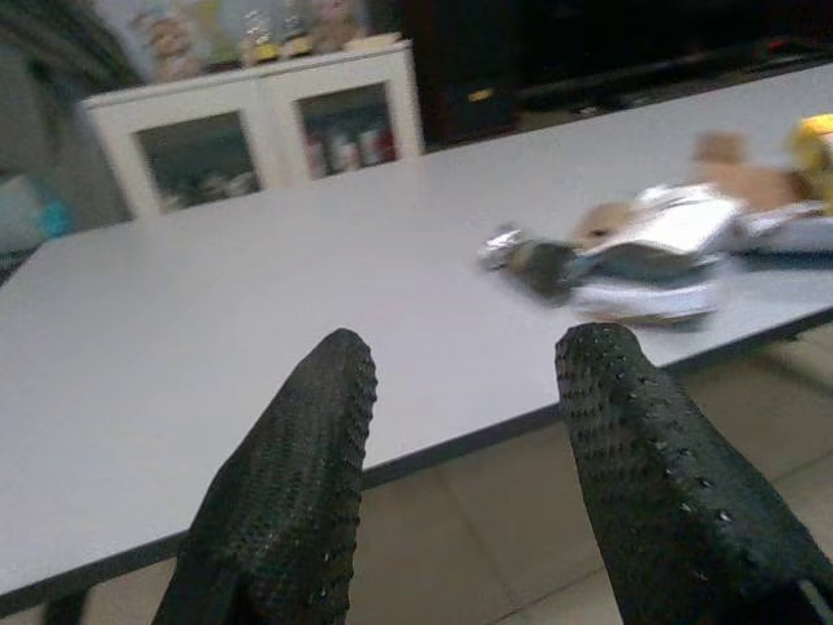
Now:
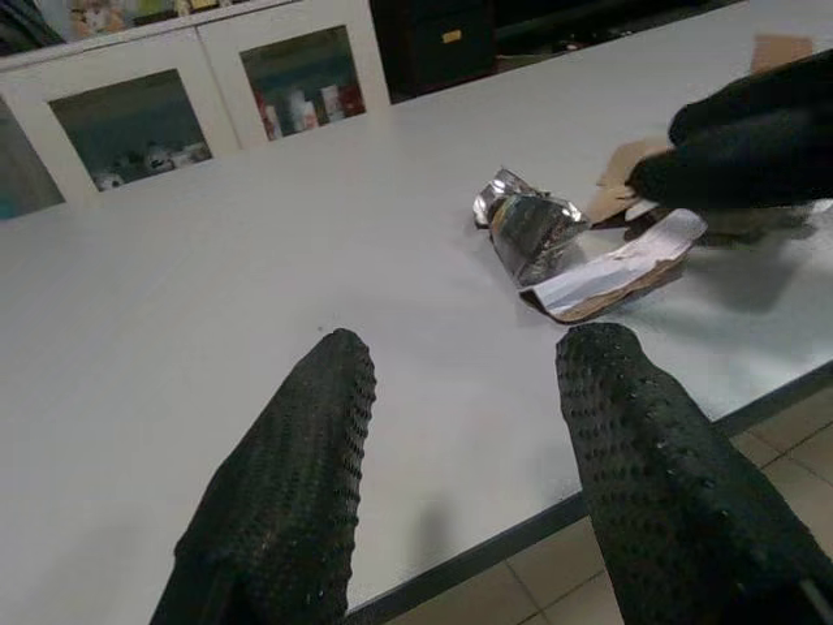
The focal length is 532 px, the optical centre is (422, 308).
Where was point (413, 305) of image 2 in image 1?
[416, 315]
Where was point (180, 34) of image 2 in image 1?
[241, 83]
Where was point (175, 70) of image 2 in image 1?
[235, 113]
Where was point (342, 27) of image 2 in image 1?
[384, 83]
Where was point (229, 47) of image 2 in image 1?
[283, 96]
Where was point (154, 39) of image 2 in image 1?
[222, 86]
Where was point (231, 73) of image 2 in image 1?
[282, 117]
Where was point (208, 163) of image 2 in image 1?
[260, 194]
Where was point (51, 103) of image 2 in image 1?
[130, 134]
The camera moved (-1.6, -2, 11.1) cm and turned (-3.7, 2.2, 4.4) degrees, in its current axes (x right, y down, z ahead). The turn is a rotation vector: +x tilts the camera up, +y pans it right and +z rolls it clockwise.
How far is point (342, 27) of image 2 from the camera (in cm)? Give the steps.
Match in image 1: (384, 83)
Lens distortion: small
Without the rotation = (384, 83) rotated by (3.7, -2.2, -4.4) degrees = (343, 45)
Shift in y = 45 - 27 = 18 px
Pixels from centre = 45 - 308 = -263 px
Depth = (focal length * move down - pixels from centre * move ahead) / shift = (532 * (-2) - (-263) * 11.1) / 18 = (-1064 - (-2919.3)) / 18 = 1855.3 / 18 = 103.1 cm
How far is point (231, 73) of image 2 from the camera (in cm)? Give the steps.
Match in image 1: (282, 117)
Lens distortion: small
Without the rotation = (282, 117) rotated by (3.7, -2.2, -4.4) degrees = (240, 87)
Shift in y = 87 - 73 = 14 px
Pixels from centre = 87 - 308 = -221 px
Depth = (focal length * move down - pixels from centre * move ahead) / shift = (532 * (-2) - (-221) * 11.1) / 14 = (-1064 - (-2453.1)) / 14 = 1389.1 / 14 = 99.2 cm
